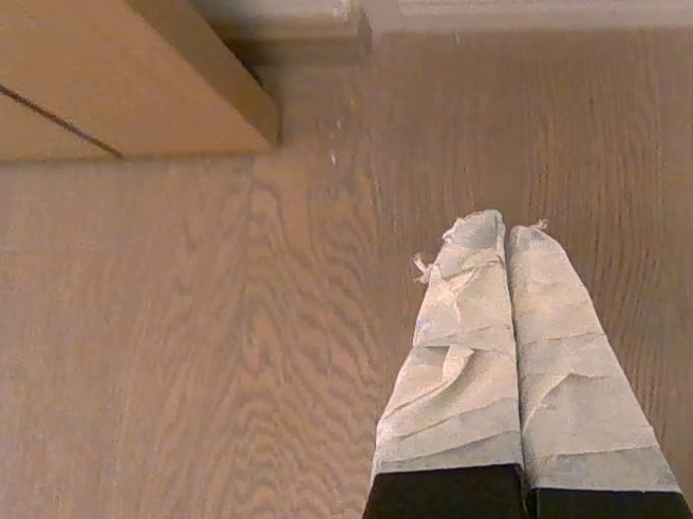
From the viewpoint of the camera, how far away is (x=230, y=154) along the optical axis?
2.414 ft

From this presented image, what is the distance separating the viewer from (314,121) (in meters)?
0.728

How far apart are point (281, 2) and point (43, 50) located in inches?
9.33

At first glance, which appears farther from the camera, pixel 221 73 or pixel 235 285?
pixel 235 285

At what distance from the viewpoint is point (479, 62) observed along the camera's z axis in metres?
0.700

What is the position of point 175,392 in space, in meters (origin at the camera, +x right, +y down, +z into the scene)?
(-0.168, 0.135, 0.712)

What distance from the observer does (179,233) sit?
0.738m

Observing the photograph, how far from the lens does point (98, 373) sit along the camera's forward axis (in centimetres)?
73.3

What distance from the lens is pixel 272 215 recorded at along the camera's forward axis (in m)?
0.720

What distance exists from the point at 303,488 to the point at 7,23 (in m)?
0.459

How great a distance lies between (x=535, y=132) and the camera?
2.216 ft

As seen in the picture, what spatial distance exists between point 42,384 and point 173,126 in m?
0.314

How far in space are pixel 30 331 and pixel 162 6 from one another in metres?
0.432

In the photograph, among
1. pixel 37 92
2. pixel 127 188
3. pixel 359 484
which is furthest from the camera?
pixel 127 188

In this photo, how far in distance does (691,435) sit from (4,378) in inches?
27.17

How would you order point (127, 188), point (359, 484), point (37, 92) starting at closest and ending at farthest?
1. point (37, 92)
2. point (359, 484)
3. point (127, 188)

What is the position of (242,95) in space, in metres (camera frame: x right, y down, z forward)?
(-0.088, -0.143, 0.613)

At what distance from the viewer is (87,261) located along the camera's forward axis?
75.4 cm

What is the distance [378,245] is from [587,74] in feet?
0.903

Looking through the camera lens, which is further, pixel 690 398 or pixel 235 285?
pixel 235 285

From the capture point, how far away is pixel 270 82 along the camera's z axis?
0.744 metres

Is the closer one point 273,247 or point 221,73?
point 221,73

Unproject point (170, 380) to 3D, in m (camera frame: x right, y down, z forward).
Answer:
(-0.174, 0.122, 0.715)
